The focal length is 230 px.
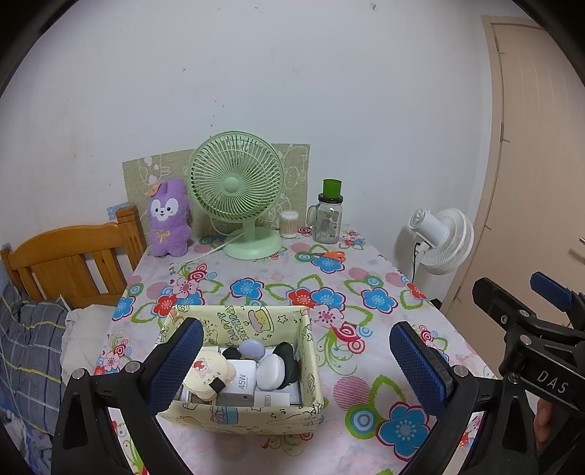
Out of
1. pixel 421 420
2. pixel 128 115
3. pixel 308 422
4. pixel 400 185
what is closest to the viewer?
pixel 308 422

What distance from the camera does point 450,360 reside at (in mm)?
303

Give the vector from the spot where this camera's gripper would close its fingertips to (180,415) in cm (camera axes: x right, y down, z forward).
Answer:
(-11.5, 12.7, 3.2)

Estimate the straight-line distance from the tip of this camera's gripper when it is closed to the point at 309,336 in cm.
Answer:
14.3

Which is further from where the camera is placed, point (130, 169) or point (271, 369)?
point (130, 169)

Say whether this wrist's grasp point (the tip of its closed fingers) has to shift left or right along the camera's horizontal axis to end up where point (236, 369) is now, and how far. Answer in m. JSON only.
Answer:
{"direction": "left", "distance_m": 0.080}

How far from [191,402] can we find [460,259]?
883mm

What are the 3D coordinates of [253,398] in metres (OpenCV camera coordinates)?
(-0.053, 0.184, 0.244)

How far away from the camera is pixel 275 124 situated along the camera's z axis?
1.917 feet

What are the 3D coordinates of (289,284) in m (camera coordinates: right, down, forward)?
(-0.013, 0.065, 0.499)

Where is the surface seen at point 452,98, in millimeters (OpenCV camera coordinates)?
(702, -699, 626)

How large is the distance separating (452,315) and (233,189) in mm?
1527

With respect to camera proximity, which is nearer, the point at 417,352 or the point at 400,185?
the point at 417,352

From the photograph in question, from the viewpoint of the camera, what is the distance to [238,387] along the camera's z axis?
249mm

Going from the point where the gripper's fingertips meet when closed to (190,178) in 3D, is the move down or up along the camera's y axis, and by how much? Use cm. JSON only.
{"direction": "up", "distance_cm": 20.8}

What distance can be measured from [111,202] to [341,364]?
78.4 centimetres

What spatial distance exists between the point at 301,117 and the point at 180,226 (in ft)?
1.575

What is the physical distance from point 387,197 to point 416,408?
0.756m

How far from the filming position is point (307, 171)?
68.7 cm

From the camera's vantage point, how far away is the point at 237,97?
509 mm

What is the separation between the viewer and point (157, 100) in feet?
1.436

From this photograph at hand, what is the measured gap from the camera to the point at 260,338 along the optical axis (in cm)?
31.7

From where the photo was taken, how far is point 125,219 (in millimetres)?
538

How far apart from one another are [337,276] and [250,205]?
0.260 meters

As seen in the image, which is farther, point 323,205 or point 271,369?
point 323,205

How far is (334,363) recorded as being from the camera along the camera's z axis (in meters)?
0.324

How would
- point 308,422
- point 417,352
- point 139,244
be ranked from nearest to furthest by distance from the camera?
point 417,352 → point 308,422 → point 139,244
